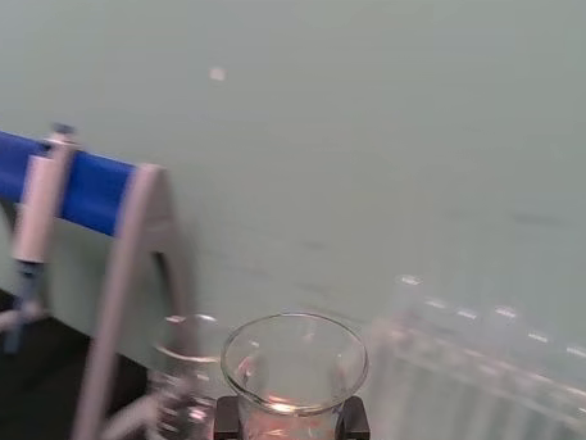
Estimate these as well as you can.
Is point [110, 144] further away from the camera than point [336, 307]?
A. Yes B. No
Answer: A
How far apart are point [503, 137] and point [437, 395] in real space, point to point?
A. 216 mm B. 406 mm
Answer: A
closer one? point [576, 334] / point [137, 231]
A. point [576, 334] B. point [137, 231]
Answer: A
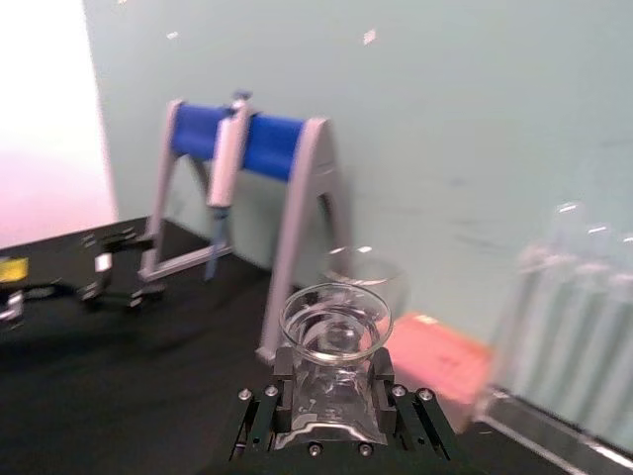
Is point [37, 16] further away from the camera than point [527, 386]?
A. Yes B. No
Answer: A
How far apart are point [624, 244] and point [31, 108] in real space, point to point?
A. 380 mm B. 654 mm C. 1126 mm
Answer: C
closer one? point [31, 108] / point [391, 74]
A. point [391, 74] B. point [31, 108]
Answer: A
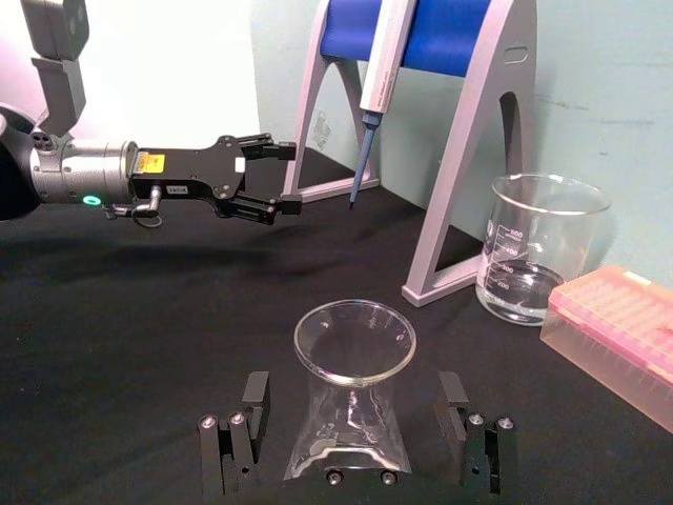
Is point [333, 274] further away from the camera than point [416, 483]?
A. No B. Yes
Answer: B
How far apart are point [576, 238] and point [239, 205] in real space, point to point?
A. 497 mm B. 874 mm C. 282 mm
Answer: C
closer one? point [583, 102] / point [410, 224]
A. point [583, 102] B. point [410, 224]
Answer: A
